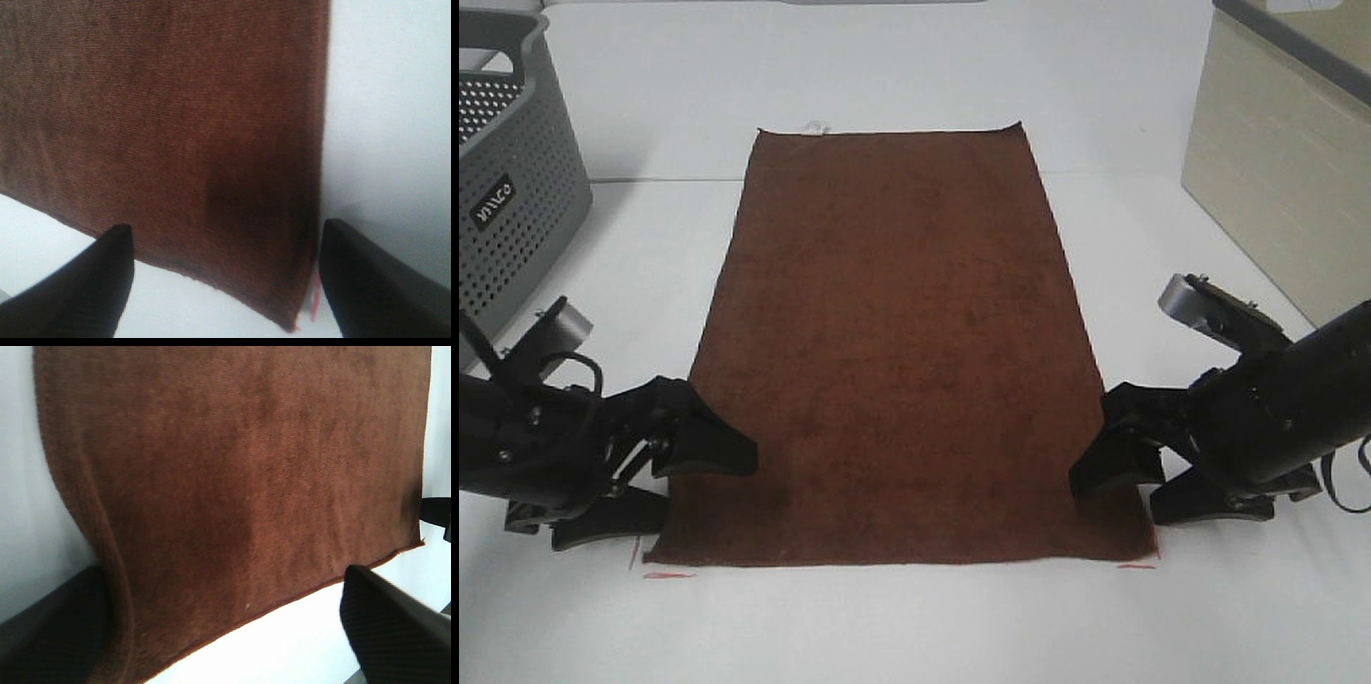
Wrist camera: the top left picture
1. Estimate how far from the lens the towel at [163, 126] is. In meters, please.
About 0.140 m.
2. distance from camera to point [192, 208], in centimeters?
Looks like 14.4 cm.
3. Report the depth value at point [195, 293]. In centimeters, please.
That's 15.6 cm.
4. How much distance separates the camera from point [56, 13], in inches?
Its depth is about 6.1 in.
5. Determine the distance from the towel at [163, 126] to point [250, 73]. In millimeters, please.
Looks like 43 mm.
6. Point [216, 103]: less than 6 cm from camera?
No
